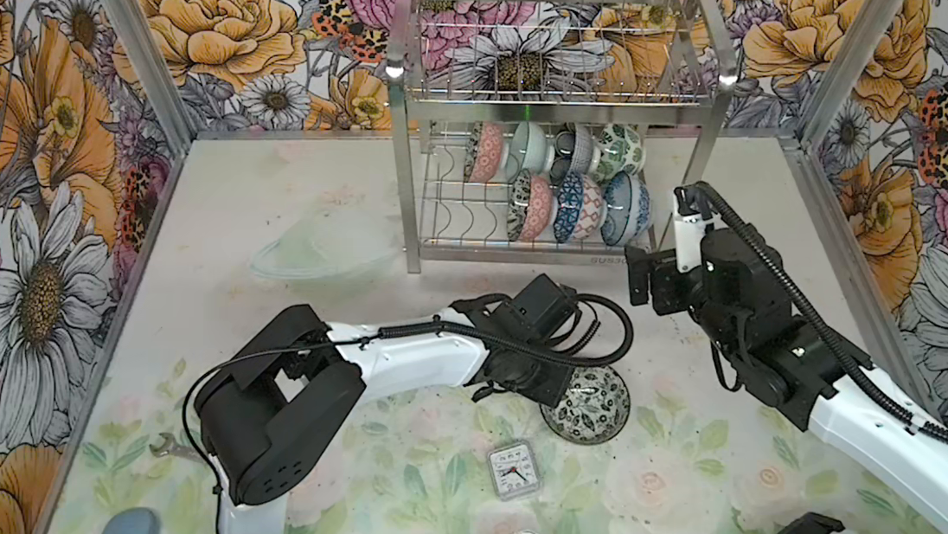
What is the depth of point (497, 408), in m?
0.903
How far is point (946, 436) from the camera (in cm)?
47.8
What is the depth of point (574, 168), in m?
1.050
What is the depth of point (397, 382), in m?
0.568
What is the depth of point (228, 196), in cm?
113.7
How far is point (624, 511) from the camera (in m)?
0.819
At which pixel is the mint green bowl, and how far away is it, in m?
(528, 149), 1.047 m
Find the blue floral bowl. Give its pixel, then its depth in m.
(628, 207), 0.973 m
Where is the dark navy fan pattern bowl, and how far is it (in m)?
(573, 148), 1.048 m
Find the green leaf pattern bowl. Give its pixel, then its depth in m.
(616, 149), 1.137 m
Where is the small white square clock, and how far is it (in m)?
(515, 471), 0.827 m
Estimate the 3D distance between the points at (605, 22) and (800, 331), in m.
0.648
